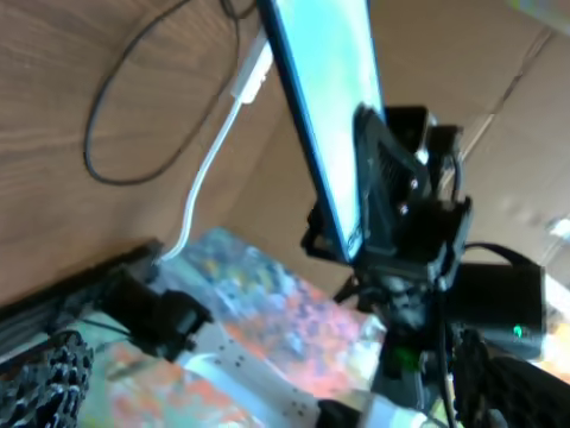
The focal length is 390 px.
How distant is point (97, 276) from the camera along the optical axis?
0.505m

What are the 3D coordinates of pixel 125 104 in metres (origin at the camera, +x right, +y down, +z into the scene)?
(-0.164, -0.113, 0.391)

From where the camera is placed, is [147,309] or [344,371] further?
[344,371]

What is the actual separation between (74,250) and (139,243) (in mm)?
166

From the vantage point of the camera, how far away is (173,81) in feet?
1.478

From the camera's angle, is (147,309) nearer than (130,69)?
No

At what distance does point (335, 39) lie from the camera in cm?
16.5

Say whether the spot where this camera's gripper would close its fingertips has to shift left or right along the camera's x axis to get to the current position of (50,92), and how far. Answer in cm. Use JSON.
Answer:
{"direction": "left", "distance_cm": 18.1}

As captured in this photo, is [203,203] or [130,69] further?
[203,203]

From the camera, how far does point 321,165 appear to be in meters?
0.174

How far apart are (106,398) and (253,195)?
2.934 feet

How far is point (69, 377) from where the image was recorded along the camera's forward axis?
0.085 metres

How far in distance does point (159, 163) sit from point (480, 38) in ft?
2.610

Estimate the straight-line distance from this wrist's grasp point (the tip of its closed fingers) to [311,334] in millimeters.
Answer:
1073

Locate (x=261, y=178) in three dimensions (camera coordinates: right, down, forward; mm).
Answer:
(-64, -96, 1056)

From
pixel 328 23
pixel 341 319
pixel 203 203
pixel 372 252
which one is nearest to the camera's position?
pixel 328 23

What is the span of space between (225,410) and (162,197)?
88.5cm

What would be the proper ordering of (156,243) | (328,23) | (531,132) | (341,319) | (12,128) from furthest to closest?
1. (341,319)
2. (531,132)
3. (156,243)
4. (12,128)
5. (328,23)

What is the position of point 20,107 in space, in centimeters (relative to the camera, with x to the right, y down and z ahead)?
(-19.6, -7.9, 28.0)

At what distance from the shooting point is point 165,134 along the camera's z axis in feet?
1.653

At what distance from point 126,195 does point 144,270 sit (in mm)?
179

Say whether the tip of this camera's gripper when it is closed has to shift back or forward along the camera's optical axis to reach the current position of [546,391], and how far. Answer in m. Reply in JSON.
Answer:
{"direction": "back", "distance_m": 0.028}

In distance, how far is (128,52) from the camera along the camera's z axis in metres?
0.352

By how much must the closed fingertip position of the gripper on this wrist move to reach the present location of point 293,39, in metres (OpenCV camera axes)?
(0.006, -0.097, 0.045)

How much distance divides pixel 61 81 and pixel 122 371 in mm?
1207

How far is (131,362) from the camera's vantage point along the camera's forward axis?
1.250 m

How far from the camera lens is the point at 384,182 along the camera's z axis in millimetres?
215
